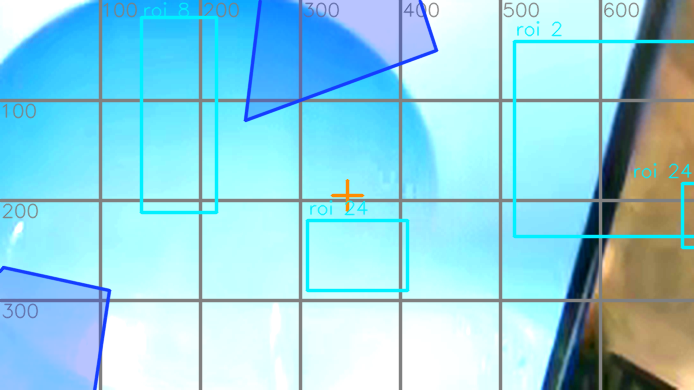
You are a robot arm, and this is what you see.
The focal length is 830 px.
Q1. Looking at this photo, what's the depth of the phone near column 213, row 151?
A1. 7.2 centimeters

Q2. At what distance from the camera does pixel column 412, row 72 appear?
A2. 7.1 centimeters

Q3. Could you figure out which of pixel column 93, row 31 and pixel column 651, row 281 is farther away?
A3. Pixel column 651, row 281

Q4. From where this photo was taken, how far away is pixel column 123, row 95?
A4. 6.8 centimeters

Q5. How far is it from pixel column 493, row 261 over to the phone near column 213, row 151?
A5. 2.9 centimeters

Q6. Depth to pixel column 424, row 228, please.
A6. 7.9 centimeters

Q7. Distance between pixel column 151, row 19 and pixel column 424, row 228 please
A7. 3.2 centimeters

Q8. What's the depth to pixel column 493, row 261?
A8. 8.3 centimeters

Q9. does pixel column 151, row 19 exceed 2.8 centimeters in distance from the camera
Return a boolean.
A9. True

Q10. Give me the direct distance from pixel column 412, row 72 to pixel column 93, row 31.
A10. 2.7 centimeters

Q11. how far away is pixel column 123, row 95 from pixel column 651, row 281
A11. 6.2 centimeters

